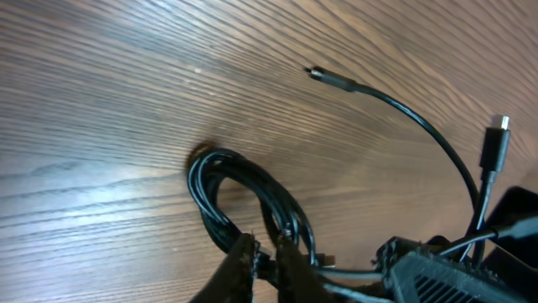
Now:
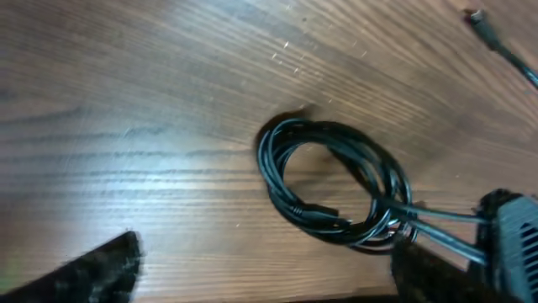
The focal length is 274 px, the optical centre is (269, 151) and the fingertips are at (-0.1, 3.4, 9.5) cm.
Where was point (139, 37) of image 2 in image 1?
[32, 75]
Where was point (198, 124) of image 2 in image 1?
[116, 155]
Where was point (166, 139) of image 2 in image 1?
[82, 173]
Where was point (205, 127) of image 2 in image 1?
[124, 157]
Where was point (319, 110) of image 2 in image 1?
[241, 129]
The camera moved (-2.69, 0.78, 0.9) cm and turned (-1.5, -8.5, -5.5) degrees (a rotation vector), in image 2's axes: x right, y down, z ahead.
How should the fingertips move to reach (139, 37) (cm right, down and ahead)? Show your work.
In image 1: (32, 75)
Lens distortion: small
With the camera's turn undone = (32, 75) rotated by (1.5, 8.5, 5.5) degrees = (101, 57)
Parallax in x = 101 − 139 = -38 px
Pixels from centre = 101 − 269 = -168 px
Depth = (focal length × move right − pixels from centre × move ahead) ÷ parallax = (274 × (-2.69) − (-168) × 0.9) ÷ (-38) = (-737.06 − (-151.2)) ÷ (-38) = -585.86 ÷ (-38) = 15.4 cm
Right of the camera = (x − centre x) × depth ÷ focal length = (139 − 269) × 15.4 ÷ 274 = -7.3 cm
Down from the camera = (y − centre y) × depth ÷ focal length = (37 − 151) × 15.4 ÷ 274 = -6.4 cm
Offset = (right, down, depth) − fingertips = (-7.3, -6.4, 15.4) − (-0.1, 3.4, 9.5) = (-7.2, -9.8, 5.9) cm
Between the fingers? no
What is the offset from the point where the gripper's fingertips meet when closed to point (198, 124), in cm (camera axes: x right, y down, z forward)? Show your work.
In image 1: (116, 155)
Lens distortion: small
With the camera's turn undone = (116, 155) rotated by (1.5, 8.5, 5.5) degrees = (166, 136)
Parallax in x = 166 − 198 = -32 px
Pixels from centre = 166 − 269 = -103 px
Depth = (focal length × move right − pixels from centre × move ahead) ÷ parallax = (274 × (-2.69) − (-103) × 0.9) ÷ (-32) = (-737.06 − (-92.7)) ÷ (-32) = -644.36 ÷ (-32) = 20.1 cm
Right of the camera = (x − centre x) × depth ÷ focal length = (198 − 269) × 20.1 ÷ 274 = -5.2 cm
Down from the camera = (y − centre y) × depth ÷ focal length = (124 − 151) × 20.1 ÷ 274 = -2.0 cm
Offset = (right, down, depth) − fingertips = (-5.2, -2.0, 20.1) − (-0.1, 3.4, 9.5) = (-5.1, -5.4, 10.6) cm
Between the fingers? no
